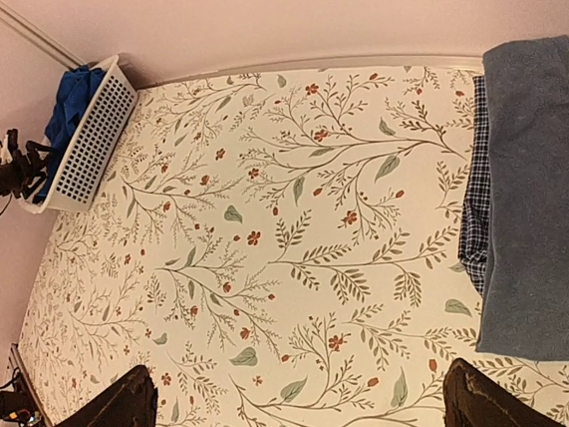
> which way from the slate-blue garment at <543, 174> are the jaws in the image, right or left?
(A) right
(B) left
B
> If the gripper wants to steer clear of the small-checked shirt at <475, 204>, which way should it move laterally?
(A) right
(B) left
B
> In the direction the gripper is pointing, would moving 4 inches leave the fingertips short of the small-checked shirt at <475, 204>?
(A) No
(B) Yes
B
